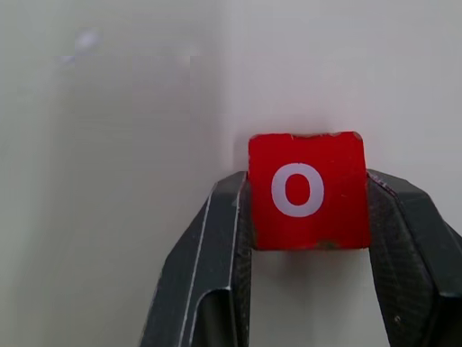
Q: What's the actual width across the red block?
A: 30 millimeters
